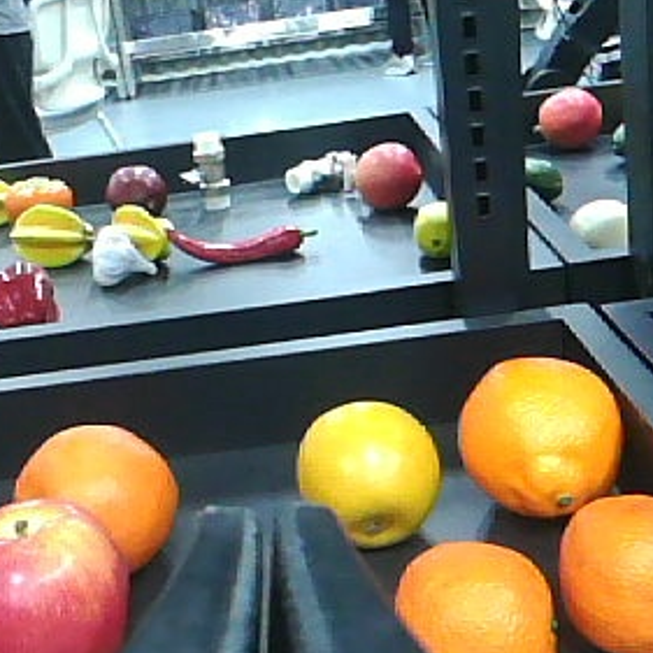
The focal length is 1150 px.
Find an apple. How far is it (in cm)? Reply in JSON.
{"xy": [33, 596], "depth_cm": 55.9}
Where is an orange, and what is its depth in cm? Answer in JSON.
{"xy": [112, 491], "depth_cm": 65.6}
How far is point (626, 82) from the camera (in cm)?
81.6
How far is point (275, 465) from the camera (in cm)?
80.6
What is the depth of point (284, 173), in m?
1.612
